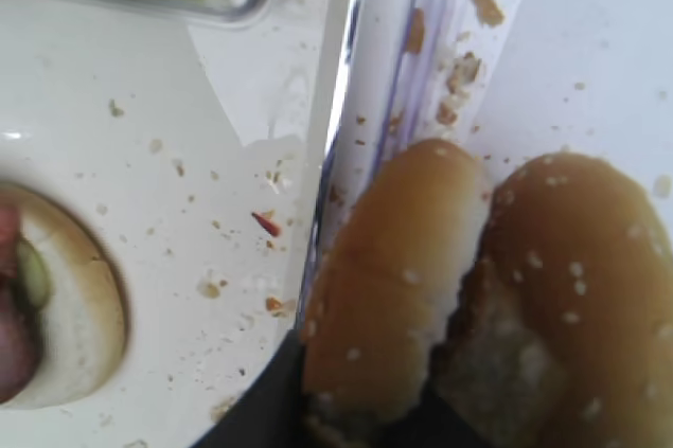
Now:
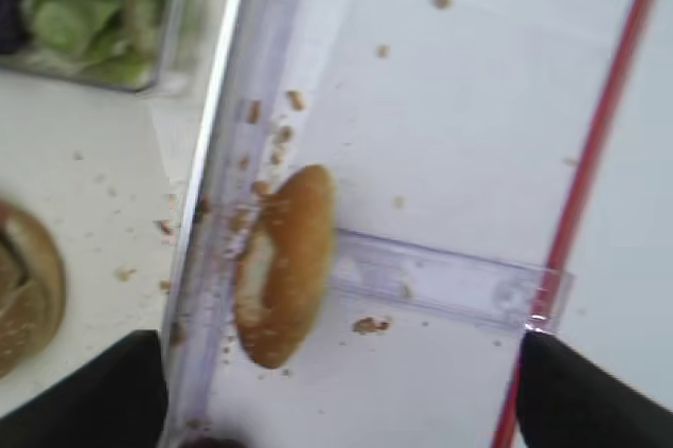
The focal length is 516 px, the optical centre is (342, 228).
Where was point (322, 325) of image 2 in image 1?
hidden
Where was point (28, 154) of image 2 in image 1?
[39, 105]
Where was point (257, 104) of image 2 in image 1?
[425, 12]
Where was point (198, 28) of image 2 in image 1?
out of view
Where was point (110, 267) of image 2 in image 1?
[190, 281]
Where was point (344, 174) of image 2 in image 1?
[573, 137]
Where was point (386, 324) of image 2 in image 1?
hidden
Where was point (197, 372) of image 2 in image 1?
hidden
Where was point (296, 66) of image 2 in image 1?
out of view
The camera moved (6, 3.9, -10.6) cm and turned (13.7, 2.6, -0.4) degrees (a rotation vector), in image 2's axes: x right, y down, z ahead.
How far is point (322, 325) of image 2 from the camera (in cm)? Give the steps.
In image 1: hidden, so can't triangulate
Depth ~ 27.7 cm
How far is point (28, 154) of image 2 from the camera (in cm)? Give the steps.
In image 1: (39, 105)
Lens distortion: small
With the camera's turn undone = (39, 105) rotated by (-13.7, -2.6, 0.4) degrees = (16, 227)
Shift in y = 227 - 154 = 73 px
Pixels from centre = 227 - 228 = -1 px
Depth = (focal length * move down - pixels from centre * move ahead) / shift = (516 * 3.9 - (-1) * (-10.6)) / 73 = (2012.4 - 10.6) / 73 = 2001.8 / 73 = 27.4 cm
